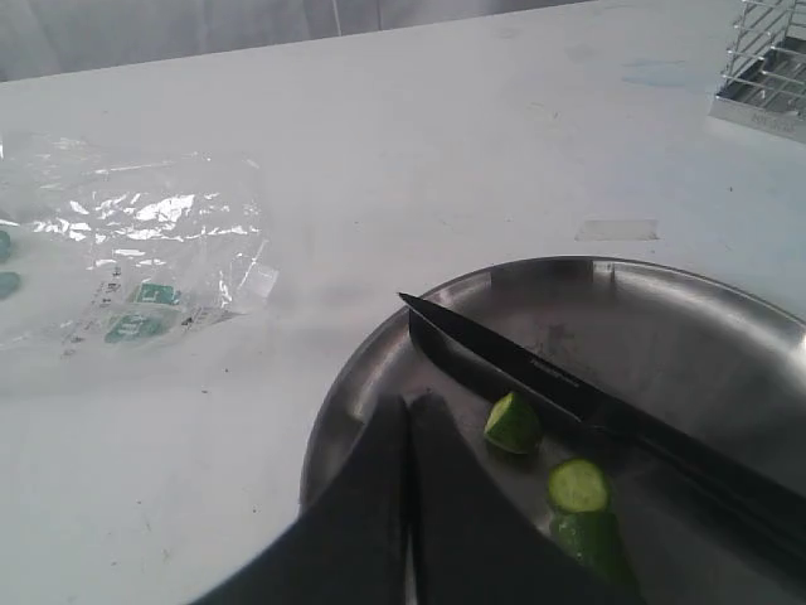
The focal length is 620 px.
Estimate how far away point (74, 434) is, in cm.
28.9
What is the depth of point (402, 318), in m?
0.324
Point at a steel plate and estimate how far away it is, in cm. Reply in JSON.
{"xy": [693, 349], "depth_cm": 30.5}
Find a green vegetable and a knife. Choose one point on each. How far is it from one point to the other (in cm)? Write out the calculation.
Green vegetable: at (513, 429), depth ≈ 26.3 cm
Knife: at (771, 509), depth ≈ 23.8 cm
Offset in the image plane ≈ 9.6 cm
Depth offset = 26.3 - 23.8 = 2.5 cm
Straight-line distance = sqrt(offset in the image plane^2 + depth offset^2) = sqrt(9.6^2 + 2.5^2) = 9.9 cm
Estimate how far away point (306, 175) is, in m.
0.457
